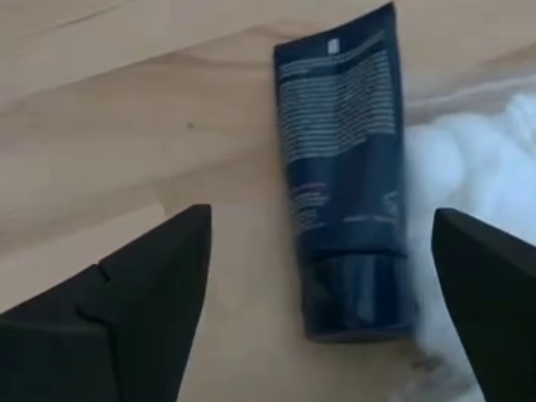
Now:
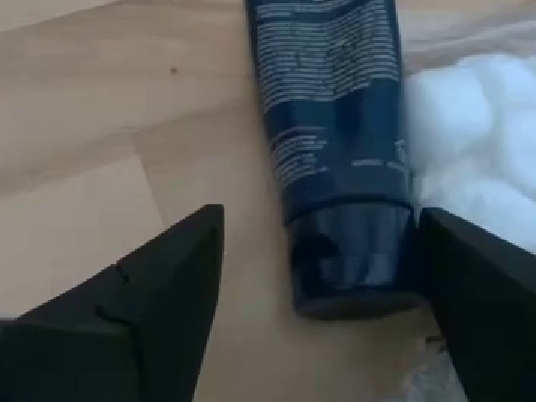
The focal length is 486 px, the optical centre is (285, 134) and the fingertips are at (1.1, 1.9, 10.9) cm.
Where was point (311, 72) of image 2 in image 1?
[323, 127]
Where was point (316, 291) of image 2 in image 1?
[324, 328]
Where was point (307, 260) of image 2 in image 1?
[317, 300]
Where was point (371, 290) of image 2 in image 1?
[372, 328]
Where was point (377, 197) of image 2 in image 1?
[378, 247]
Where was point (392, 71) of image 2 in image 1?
[390, 124]
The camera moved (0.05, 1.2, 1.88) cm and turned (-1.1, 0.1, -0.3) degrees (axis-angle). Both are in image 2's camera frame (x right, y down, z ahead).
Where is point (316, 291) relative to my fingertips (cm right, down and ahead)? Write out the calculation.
Match in image 1: (324, 328)
Lens distortion: small
Corrected for the turn = (324, 328) rotated by (1.1, -0.1, 0.3) degrees = (322, 317)
Parallax in y = 317 - 291 = 26 px
Pixels from centre = 317 - 134 = 183 px
Depth = (focal length · move down - pixels from centre · move ahead) / parallax = (486 · 1.2 - 183 · 1.88) / 26 = (583.2 - 344.04) / 26 = 239.16 / 26 = 9.2 cm
Right of the camera = (x - centre x) · depth / focal length = (316 - 285) · 9.2 / 486 = 0.6 cm
Down from the camera = (y - centre y) · depth / focal length = (291 - 134) · 9.2 / 486 = 3.0 cm
Offset = (right, down, depth) - fingertips = (0.6, 3.0, 9.2) - (1.1, 1.9, 10.9) = (-0.5, 1.1, -1.7) cm
Between the fingers? yes
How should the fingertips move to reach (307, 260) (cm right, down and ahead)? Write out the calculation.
Match in image 1: (317, 300)
Lens distortion: small
Corrected for the turn = (317, 300) rotated by (1.1, -0.1, 0.3) degrees = (315, 290)
Parallax in y = 290 - 260 = 30 px
Pixels from centre = 290 - 134 = 156 px
Depth = (focal length · move down - pixels from centre · move ahead) / parallax = (486 · 1.2 - 156 · 1.88) / 30 = (583.2 - 293.28) / 30 = 289.92 / 30 = 9.7 cm
Right of the camera = (x - centre x) · depth / focal length = (307 - 285) · 9.7 / 486 = 0.4 cm
Down from the camera = (y - centre y) · depth / focal length = (260 - 134) · 9.7 / 486 = 2.5 cm
Offset = (right, down, depth) - fingertips = (0.4, 2.5, 9.7) - (1.1, 1.9, 10.9) = (-0.7, 0.6, -1.2) cm
Between the fingers? yes
